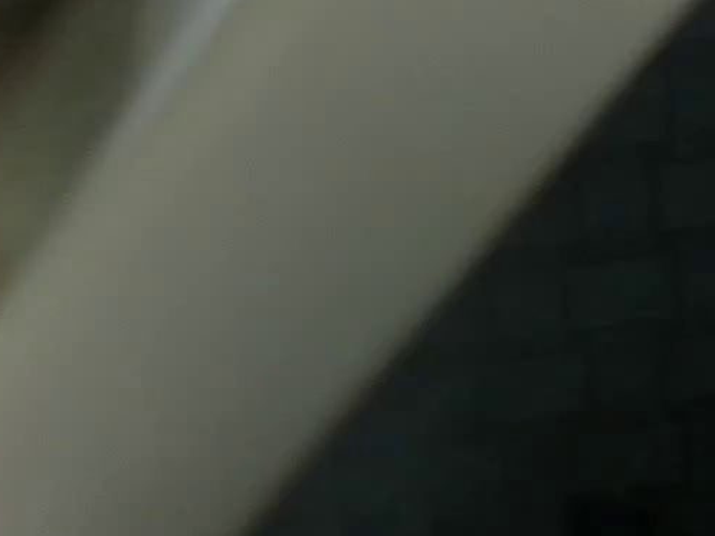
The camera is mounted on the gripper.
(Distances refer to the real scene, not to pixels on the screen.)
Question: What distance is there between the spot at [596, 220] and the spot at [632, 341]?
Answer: 17 mm

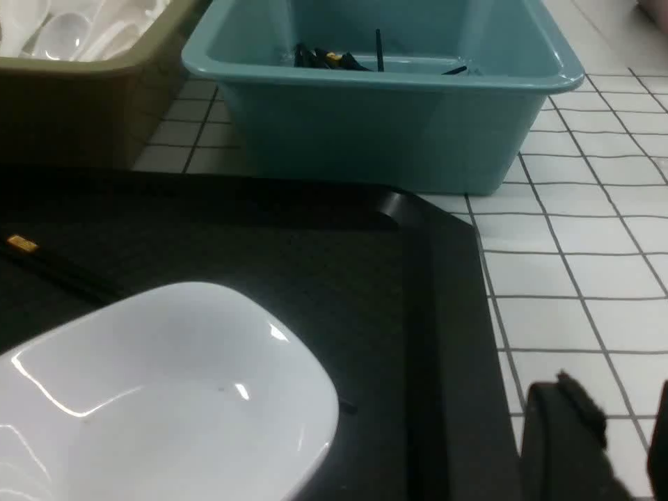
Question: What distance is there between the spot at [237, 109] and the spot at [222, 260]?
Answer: 91 mm

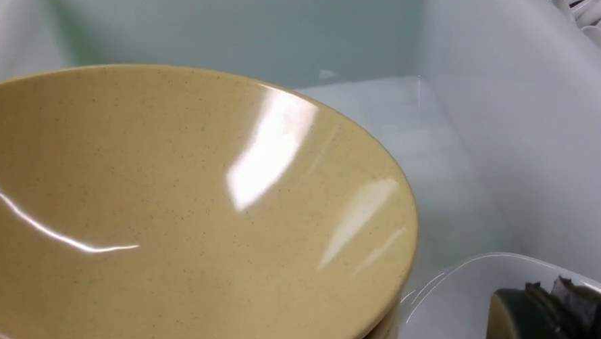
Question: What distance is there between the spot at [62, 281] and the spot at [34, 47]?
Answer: 269 mm

